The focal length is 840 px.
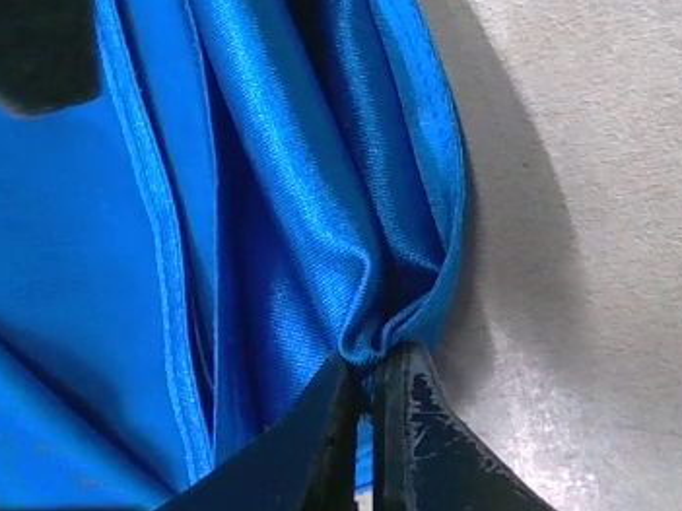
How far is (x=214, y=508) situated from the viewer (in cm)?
8.3

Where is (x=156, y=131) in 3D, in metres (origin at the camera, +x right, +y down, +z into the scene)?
(-0.041, -0.028, 0.192)

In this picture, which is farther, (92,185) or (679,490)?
(92,185)

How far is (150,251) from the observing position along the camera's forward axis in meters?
0.202

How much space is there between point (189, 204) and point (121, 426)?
0.060 meters

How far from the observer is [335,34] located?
163 millimetres

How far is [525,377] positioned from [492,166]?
0.142 ft

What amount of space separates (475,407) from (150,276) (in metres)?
0.083

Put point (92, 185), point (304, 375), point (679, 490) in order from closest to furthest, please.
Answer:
point (679, 490) → point (304, 375) → point (92, 185)

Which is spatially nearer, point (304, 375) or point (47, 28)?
point (47, 28)

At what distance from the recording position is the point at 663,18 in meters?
0.140

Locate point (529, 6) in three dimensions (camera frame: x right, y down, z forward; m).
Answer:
(0.035, -0.046, 0.152)

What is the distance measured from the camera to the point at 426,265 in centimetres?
16.1

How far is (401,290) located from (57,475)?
0.108 meters

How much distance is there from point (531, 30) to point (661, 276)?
52mm

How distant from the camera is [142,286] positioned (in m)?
0.204

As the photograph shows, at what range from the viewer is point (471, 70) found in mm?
160

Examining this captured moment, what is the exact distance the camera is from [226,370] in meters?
0.183

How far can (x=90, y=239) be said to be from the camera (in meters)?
0.207

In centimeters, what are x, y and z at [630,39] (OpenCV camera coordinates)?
(5.2, -3.9, 14.4)

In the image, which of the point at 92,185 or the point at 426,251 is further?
the point at 92,185

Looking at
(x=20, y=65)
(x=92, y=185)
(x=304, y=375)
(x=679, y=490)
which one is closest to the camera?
(x=20, y=65)

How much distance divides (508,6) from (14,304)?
0.141 meters
